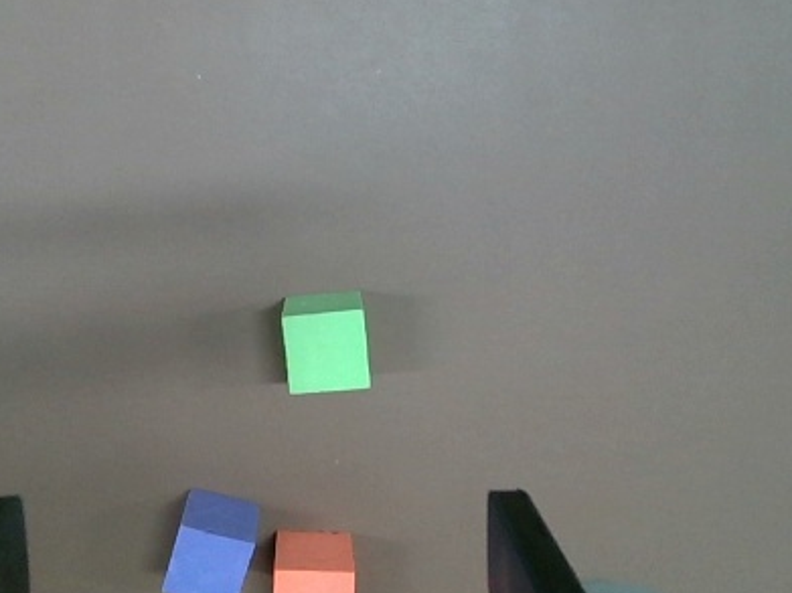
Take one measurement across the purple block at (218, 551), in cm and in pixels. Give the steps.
Real size ≈ 5.7 cm
Endpoints: (177, 540), (250, 560)
Size in pixels = √((250 − 177)² + (560 − 540)²) = 76 px
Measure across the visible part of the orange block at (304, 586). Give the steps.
Real size ≈ 6.1 cm
Endpoints: (274, 586), (353, 586)
Size in pixels = 353 − 274 = 79 px
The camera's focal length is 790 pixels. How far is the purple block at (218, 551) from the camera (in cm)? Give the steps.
Depth = focal length × real size ÷ size in pixels = 790 × 5.7 ÷ 76 = 59.2 cm
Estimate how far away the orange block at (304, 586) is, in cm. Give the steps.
Depth = focal length × real size ÷ size in pixels = 790 × 6.1 ÷ 79 = 61.0 cm
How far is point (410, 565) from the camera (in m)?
0.655
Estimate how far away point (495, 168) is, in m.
0.612
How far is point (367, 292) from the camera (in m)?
0.623
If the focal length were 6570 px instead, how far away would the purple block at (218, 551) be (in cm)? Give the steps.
Depth = focal length × real size ÷ size in pixels = 6570 × 5.7 ÷ 76 = 492.8 cm
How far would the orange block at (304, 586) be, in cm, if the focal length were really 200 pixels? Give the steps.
Depth = focal length × real size ÷ size in pixels = 200 × 6.1 ÷ 79 = 15.4 cm
